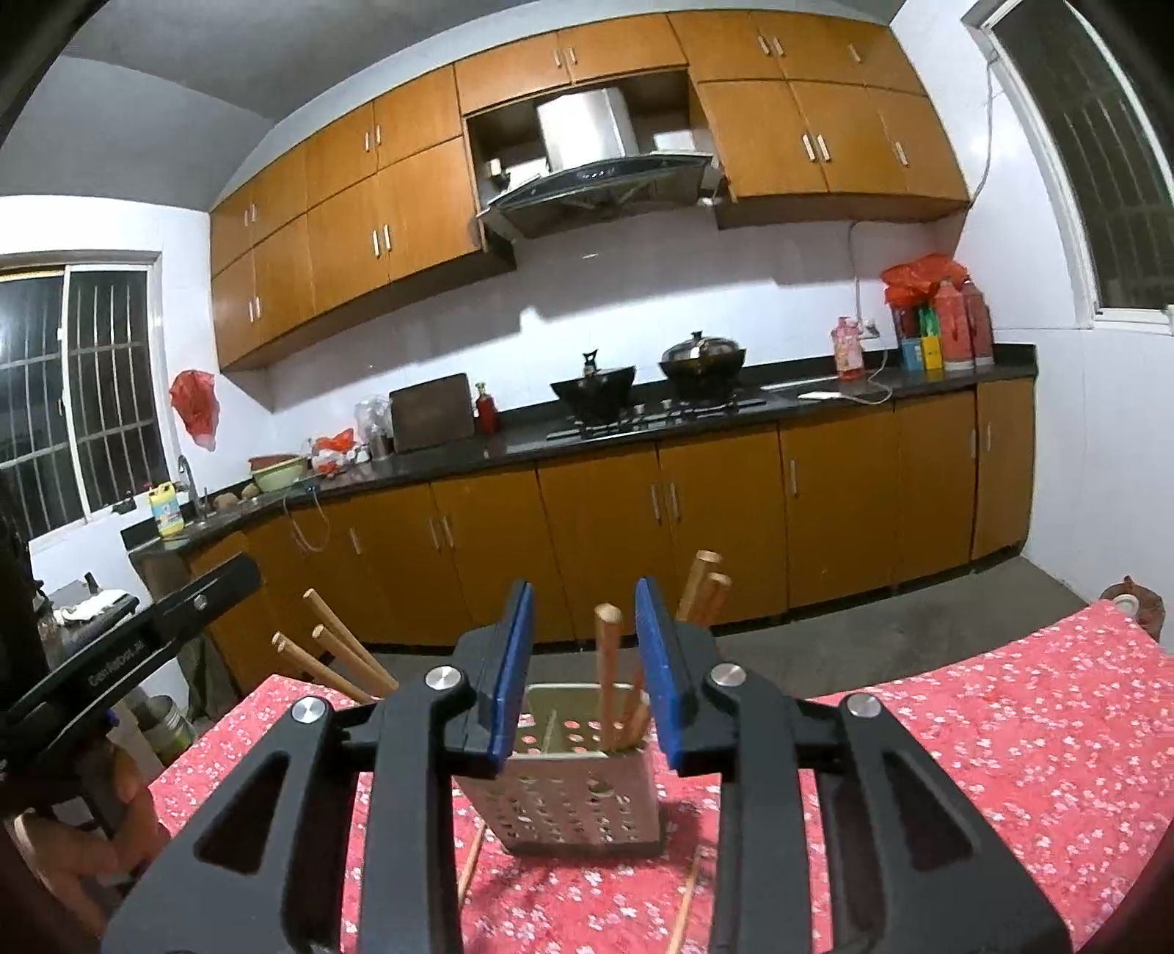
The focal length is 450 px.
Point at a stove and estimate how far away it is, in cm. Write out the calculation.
Position in the image: (637, 419)
Edges: (547, 435), (763, 396)
Size in pixels = √((763 − 547)² + (435 − 396)²) = 219 px
Real size ≈ 76.9 cm
Distance from the camera = focal length × real size / size in pixels = 450 × 76.9 / 219 = 158.0 cm
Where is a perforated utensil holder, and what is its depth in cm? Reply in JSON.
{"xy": [564, 796], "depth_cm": 23.2}
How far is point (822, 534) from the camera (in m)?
1.329
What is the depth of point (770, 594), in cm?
141.1
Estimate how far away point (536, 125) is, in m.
1.509
